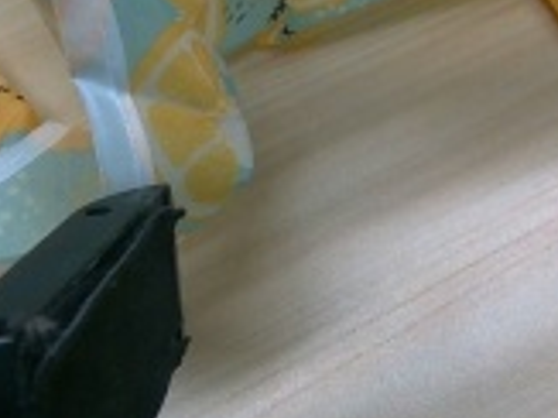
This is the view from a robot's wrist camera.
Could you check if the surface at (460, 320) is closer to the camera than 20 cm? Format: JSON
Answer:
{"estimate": true}
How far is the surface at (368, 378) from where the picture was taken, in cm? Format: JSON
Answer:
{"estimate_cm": 14}
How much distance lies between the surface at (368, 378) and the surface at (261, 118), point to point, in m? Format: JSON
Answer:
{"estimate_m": 0.06}
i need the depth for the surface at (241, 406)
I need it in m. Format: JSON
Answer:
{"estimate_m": 0.14}
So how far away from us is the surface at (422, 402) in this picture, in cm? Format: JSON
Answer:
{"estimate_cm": 14}
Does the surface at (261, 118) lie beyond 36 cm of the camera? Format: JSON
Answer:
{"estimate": false}
